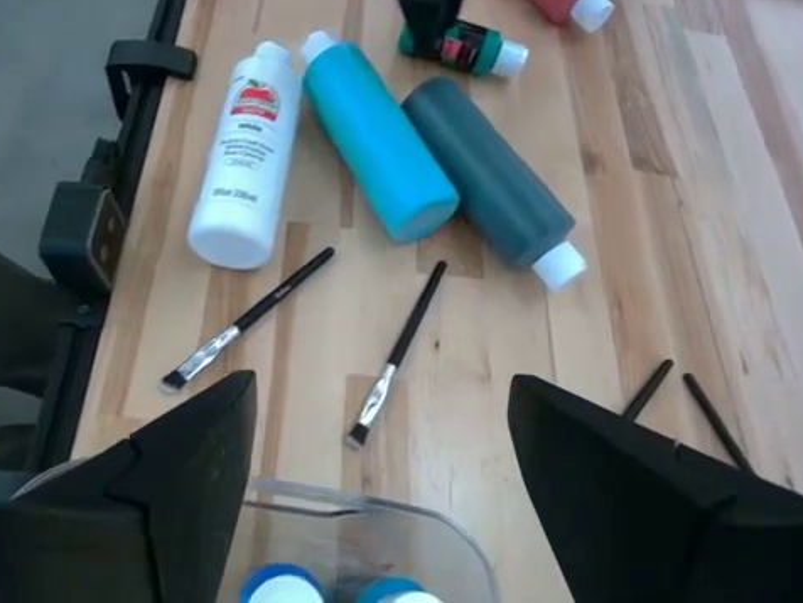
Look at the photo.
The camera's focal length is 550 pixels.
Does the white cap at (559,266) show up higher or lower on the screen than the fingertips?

higher

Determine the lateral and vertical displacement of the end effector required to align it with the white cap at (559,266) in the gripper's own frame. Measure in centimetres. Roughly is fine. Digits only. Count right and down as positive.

(13, 4)

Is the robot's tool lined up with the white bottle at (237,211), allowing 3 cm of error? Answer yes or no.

no

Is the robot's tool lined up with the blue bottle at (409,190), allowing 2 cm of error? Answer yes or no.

no

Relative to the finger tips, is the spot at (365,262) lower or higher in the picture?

higher

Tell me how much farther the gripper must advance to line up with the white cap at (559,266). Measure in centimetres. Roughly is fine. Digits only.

23

